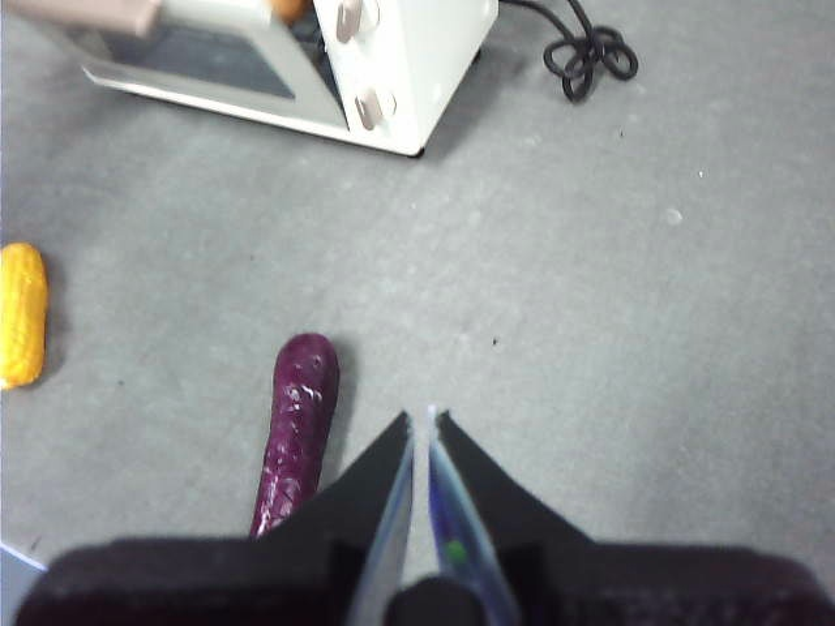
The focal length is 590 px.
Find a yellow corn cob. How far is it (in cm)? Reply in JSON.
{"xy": [20, 313], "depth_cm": 43.8}
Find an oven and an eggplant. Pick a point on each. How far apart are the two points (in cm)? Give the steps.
Oven: at (418, 54), depth ≈ 43.3 cm
Eggplant: at (296, 431), depth ≈ 36.1 cm
Offset in the image plane ≈ 27.2 cm
Depth offset = 43.3 − 36.1 = 7.2 cm
Distance = √(offset in the image plane² + depth offset²) = √(27.2² + 7.2²) = 28.1 cm
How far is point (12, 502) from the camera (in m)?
0.395
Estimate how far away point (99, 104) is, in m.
0.611
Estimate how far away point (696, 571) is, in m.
0.055
